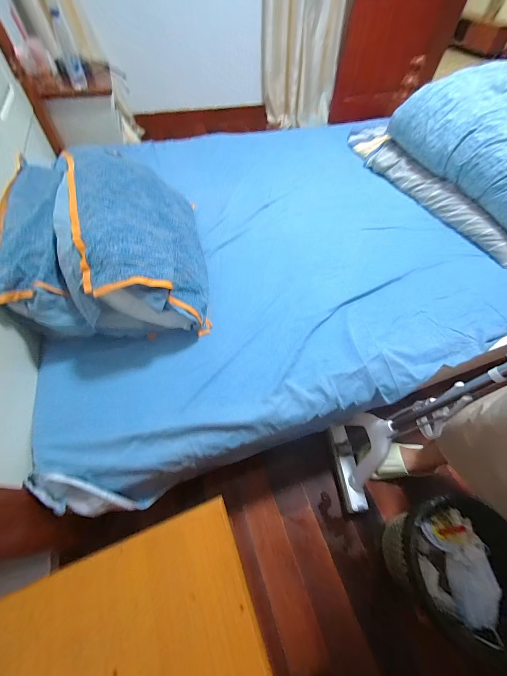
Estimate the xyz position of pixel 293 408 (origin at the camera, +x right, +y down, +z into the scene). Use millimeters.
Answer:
(94, 166, 614)

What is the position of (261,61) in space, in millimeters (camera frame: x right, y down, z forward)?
(63, -2180, 2053)

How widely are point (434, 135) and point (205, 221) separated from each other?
3.153 ft

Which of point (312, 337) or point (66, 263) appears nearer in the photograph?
point (66, 263)

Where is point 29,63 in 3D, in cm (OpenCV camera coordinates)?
(-102.4, -125.3, 119.0)

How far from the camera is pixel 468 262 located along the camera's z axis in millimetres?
919

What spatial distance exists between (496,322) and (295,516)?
0.83 meters

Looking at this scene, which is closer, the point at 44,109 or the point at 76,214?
the point at 76,214

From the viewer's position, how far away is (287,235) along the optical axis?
0.97 metres

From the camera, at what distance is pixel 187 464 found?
558 mm

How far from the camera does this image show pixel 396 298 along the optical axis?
0.80 meters

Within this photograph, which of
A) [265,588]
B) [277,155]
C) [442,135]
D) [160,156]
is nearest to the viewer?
[265,588]

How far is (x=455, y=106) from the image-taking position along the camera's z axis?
0.98 m

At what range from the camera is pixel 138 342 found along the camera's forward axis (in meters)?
0.69

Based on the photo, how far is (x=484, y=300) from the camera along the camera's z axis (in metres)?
0.82

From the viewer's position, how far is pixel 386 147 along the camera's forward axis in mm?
1198

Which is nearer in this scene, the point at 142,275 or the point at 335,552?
the point at 142,275

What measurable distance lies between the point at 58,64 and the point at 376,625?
2502 millimetres

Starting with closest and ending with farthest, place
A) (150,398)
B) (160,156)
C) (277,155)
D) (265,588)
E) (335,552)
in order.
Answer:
(150,398) < (265,588) < (335,552) < (160,156) < (277,155)

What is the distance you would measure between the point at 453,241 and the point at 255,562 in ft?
4.18

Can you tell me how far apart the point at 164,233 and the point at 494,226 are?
1.12 m

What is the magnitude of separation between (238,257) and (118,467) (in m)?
0.68

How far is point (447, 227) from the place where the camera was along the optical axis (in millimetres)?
1016
